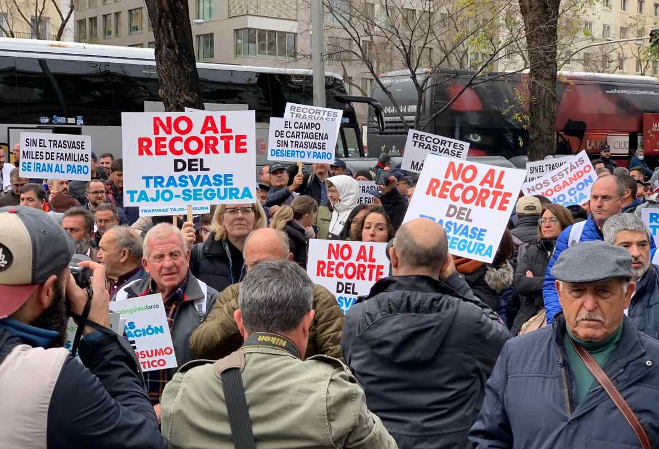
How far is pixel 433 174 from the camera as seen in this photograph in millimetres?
6277

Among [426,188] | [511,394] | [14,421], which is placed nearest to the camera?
[14,421]

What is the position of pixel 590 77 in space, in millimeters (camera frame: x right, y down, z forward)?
(8431, -4770, 28797)

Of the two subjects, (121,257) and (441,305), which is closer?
(441,305)

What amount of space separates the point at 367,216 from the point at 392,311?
3.05 meters

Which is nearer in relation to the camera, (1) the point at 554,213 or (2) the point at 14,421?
(2) the point at 14,421

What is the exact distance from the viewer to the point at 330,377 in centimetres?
256

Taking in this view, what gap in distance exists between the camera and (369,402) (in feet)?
12.2

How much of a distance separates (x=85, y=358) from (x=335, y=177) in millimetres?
7279

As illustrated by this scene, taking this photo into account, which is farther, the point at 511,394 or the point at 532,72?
the point at 532,72

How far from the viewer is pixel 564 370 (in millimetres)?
3035

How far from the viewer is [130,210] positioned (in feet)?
34.9

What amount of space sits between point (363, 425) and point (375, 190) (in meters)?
9.78

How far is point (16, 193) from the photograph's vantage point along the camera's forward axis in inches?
433

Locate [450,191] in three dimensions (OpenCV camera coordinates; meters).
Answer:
(0.84, -0.23, 6.17)

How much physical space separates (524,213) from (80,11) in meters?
61.8

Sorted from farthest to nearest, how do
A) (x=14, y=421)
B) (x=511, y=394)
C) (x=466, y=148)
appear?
(x=466, y=148) > (x=511, y=394) > (x=14, y=421)

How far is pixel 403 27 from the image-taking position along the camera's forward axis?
20.2 metres

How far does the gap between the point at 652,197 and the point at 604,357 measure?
5.69 m

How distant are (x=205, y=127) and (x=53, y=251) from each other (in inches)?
173

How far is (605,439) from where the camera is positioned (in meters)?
2.90

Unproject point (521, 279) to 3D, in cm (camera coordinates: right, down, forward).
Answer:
(139, 40, 646)

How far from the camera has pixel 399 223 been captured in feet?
36.6
